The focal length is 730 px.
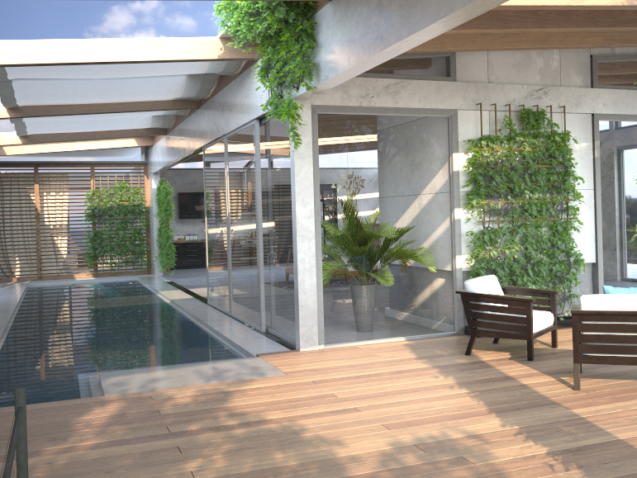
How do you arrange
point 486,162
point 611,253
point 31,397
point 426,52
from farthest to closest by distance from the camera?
1. point 611,253
2. point 486,162
3. point 426,52
4. point 31,397

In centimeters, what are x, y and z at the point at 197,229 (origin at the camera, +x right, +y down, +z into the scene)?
(-373, -29, 2276)

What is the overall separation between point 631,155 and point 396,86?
3503mm

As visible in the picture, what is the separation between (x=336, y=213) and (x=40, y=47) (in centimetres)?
376

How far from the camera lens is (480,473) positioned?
13.2 ft

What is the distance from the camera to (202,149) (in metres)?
12.8

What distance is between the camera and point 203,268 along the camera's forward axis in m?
22.1

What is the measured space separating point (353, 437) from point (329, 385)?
151cm

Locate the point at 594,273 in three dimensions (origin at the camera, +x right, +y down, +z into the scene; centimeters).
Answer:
(356, 45, 930)

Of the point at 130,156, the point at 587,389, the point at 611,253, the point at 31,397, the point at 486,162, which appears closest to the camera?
the point at 587,389

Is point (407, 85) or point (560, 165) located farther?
point (560, 165)

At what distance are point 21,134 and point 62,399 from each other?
1008 centimetres

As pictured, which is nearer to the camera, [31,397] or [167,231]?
[31,397]

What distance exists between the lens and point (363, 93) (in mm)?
8097

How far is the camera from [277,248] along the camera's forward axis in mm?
8946

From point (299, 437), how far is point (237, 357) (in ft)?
11.1

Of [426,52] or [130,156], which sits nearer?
[426,52]

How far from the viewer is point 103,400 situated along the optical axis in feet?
19.9

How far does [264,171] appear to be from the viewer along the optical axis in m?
9.36

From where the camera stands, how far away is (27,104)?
11979 mm

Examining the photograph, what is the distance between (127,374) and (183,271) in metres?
14.4

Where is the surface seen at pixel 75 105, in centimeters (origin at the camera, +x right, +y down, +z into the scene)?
(-403, -223, 1233)

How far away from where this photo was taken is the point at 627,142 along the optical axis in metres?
9.40
